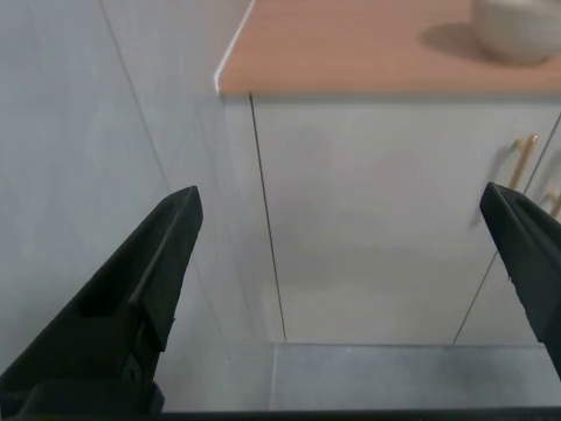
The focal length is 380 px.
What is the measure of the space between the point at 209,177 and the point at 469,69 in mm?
321

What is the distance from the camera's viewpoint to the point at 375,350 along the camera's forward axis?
0.98m

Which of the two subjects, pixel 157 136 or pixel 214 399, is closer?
pixel 157 136

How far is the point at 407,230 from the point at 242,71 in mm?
363

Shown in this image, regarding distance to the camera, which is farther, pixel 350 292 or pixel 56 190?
pixel 350 292

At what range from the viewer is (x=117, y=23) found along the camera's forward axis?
0.24m

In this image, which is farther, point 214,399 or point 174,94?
point 214,399

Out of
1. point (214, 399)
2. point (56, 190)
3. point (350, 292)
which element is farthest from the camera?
point (350, 292)

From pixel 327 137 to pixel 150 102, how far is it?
0.868ft

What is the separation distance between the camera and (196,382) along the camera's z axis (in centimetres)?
37.5

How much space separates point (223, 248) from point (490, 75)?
0.37 m

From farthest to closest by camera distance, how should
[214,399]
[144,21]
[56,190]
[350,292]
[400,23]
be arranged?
1. [350,292]
2. [400,23]
3. [214,399]
4. [144,21]
5. [56,190]

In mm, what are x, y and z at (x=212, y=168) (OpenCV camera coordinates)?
(-75, -46, 429)

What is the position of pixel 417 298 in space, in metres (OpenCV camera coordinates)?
(0.279, 0.180, 0.747)

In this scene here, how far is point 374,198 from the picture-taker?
567mm

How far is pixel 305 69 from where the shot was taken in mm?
427

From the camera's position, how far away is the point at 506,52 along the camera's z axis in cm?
42.3

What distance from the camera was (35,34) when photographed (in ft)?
0.58

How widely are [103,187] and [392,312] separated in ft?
2.27

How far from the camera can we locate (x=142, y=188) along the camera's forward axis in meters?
0.27

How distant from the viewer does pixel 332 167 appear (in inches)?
20.89

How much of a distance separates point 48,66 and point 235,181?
359mm

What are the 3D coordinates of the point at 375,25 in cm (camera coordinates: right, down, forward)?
(14.2, -27.5, 55.5)
